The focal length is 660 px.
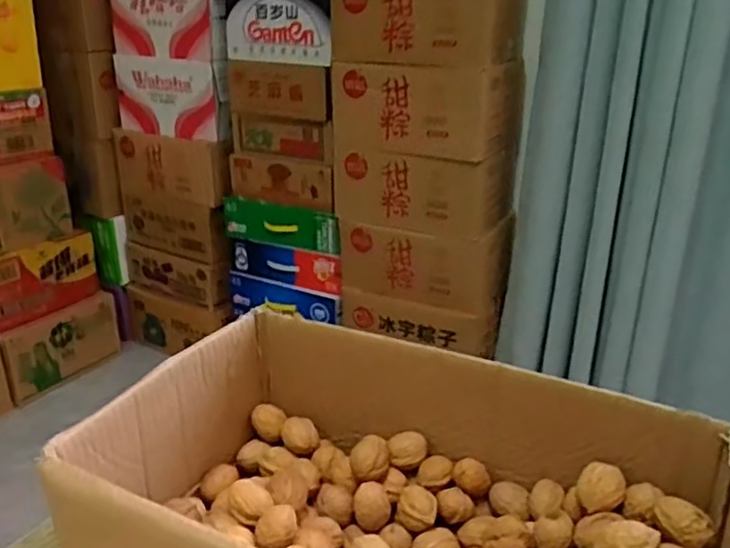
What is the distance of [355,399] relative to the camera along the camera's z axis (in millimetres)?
597

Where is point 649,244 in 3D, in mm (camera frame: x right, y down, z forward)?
(615, -63, 1422)

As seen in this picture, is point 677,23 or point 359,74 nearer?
point 677,23

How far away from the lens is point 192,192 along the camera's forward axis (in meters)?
1.879

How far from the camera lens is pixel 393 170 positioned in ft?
5.129

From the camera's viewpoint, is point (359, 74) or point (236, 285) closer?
point (359, 74)

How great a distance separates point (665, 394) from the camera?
1.705m

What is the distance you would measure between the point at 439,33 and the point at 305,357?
3.353 ft

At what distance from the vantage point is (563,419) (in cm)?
50.6

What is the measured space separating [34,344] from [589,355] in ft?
4.908

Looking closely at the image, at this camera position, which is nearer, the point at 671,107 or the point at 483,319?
the point at 671,107

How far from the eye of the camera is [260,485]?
51.1 cm

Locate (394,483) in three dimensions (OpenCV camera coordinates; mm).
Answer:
(24, 173, 542)

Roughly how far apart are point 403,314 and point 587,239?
18.89 inches

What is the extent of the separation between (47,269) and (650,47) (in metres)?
1.636

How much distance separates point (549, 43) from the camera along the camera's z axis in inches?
56.69

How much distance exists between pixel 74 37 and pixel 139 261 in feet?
2.190

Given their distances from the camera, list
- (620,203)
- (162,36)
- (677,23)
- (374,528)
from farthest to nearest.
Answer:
(162,36), (620,203), (677,23), (374,528)

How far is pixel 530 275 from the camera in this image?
1.625 metres

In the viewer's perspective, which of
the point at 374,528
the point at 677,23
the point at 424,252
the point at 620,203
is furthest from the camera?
the point at 424,252

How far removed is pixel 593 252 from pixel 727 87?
1.434 feet

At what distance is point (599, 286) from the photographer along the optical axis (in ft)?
4.973

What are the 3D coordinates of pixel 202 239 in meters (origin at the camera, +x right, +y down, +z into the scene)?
(-0.478, -0.101, 1.928)
